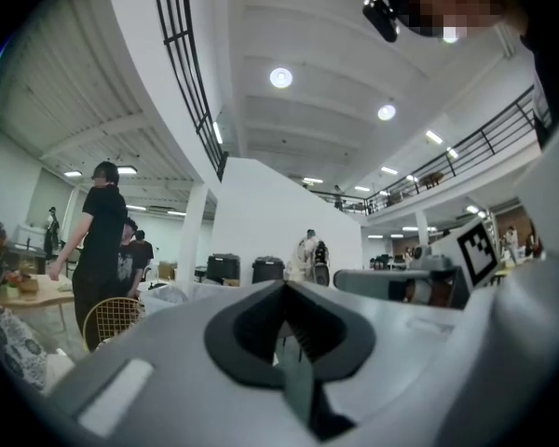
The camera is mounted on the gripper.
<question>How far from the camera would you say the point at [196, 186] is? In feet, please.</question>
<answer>7.9 feet</answer>
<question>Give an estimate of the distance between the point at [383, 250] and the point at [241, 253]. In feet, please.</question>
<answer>31.2 feet</answer>
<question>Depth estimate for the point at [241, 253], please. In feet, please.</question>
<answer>10.4 feet</answer>
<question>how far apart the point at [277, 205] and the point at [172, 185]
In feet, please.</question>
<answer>8.6 feet</answer>
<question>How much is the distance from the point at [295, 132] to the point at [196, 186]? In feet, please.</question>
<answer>16.7 feet</answer>
